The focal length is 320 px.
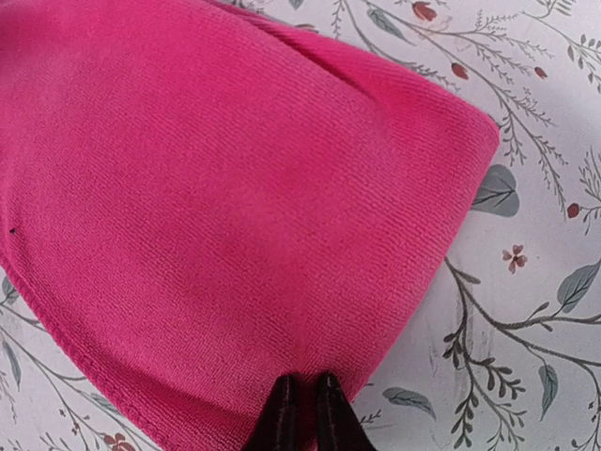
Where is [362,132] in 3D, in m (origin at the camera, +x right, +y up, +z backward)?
(0.018, 0.028, -0.095)

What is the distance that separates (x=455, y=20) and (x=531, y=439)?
7.25 inches

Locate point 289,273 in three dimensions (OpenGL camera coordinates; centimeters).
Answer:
(-0.4, -1.5, -9.4)

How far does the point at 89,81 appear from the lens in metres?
0.103

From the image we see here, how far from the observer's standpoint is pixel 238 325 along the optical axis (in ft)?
0.305

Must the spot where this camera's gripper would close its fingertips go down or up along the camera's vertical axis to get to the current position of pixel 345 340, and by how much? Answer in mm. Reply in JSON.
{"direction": "up", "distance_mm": 17}

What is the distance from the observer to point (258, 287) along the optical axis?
3.69 inches

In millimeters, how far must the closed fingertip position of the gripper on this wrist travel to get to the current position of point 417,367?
39

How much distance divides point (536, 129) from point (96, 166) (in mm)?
171

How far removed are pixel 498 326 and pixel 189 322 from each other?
0.351 ft

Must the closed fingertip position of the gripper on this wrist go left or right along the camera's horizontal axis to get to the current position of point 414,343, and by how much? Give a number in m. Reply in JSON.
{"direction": "right", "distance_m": 0.037}

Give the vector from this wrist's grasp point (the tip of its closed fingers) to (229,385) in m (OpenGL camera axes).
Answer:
(-0.025, 0.000, 0.002)

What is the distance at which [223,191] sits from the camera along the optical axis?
96 millimetres

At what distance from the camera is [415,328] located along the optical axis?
9.9 cm

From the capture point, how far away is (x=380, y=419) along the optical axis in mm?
97

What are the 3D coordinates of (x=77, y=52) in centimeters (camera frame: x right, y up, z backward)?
(-10.1, 7.7, -10.5)

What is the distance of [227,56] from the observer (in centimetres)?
9.9

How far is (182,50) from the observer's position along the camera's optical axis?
0.101 metres

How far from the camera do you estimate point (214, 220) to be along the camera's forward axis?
0.096 metres

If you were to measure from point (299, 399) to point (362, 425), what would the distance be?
29 mm

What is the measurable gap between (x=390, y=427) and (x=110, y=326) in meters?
0.106

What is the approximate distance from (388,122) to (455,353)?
8.2 cm
